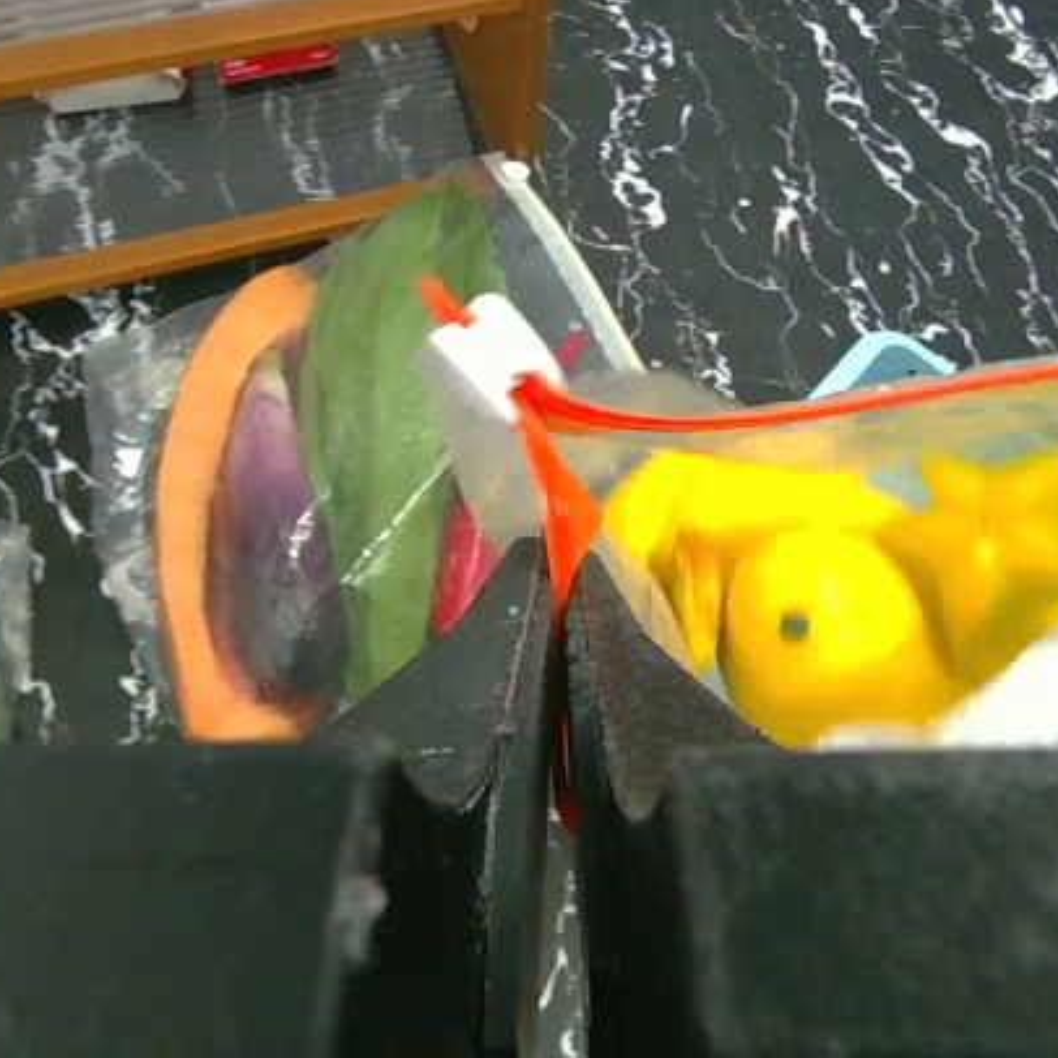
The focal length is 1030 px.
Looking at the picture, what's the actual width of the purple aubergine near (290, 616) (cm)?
4.0cm.

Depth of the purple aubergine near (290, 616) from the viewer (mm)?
423mm.

